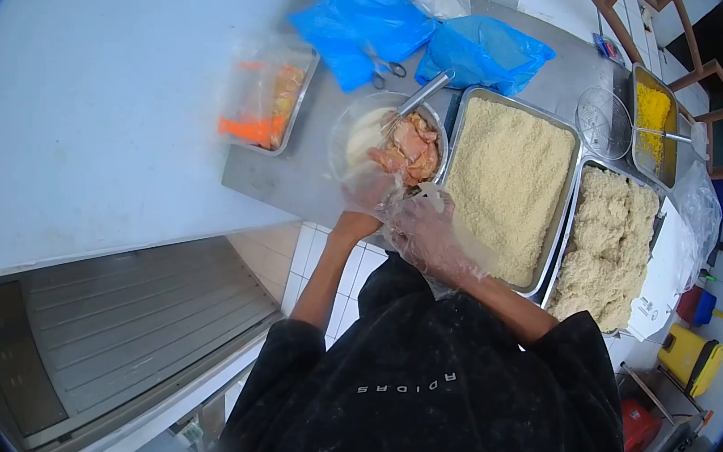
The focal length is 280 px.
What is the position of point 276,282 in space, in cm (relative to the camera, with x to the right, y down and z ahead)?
(-54.6, 36.6, 169.2)

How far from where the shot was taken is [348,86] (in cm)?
59.3

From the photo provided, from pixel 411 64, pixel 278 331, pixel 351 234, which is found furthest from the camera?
pixel 411 64

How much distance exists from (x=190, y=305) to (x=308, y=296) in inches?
40.37

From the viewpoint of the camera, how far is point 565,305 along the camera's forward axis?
1.454 ft

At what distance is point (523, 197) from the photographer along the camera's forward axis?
50.4cm

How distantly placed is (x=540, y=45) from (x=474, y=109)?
0.214m

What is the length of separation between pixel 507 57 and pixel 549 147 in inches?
8.18

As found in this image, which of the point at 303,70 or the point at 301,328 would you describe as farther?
the point at 303,70

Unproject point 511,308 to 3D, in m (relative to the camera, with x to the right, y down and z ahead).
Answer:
(0.205, 0.115, 0.322)

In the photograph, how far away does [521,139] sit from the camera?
0.489 metres

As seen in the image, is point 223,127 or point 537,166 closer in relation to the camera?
point 537,166

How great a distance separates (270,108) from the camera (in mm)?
600

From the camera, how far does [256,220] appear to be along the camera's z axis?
3.309ft

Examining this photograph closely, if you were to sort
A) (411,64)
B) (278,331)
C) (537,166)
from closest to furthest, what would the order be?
(278,331)
(537,166)
(411,64)

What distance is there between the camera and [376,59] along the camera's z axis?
569mm

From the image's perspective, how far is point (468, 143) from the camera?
52.6 cm

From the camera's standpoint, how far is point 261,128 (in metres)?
0.611

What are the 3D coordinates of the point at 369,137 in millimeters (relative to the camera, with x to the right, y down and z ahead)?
(17, -186, 560)

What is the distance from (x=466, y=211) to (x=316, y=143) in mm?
377

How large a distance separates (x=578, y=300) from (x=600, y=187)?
9.66 inches

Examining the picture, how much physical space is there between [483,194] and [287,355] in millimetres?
463

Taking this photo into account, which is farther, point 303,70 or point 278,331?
point 303,70
